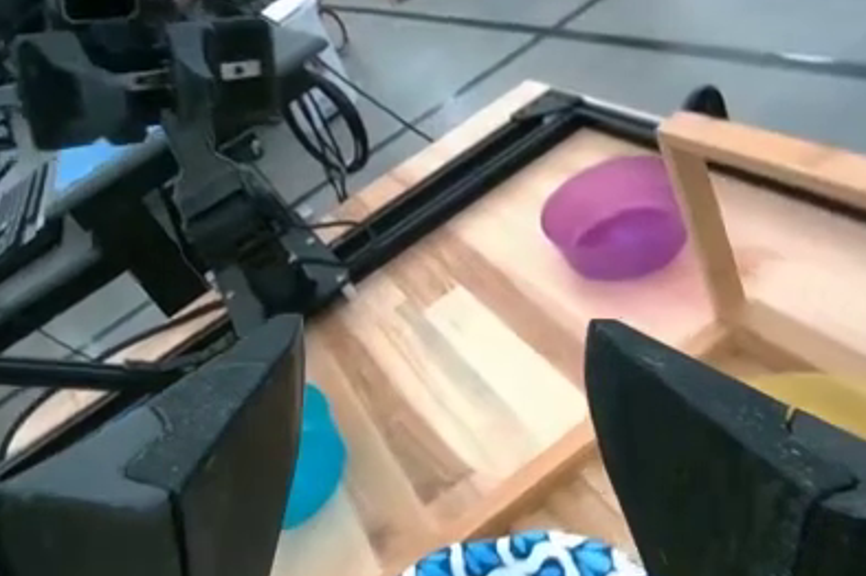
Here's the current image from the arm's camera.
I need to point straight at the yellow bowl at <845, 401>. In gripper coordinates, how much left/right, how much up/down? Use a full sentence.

The in-plane displacement from the gripper axis to the yellow bowl at <845, 401> amounts to 21.6 centimeters right and 14.4 centimeters down.

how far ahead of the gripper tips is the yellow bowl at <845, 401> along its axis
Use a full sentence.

Measured along the approach axis, the fingertips are short of the yellow bowl at <845, 401> by 19.8 centimeters.

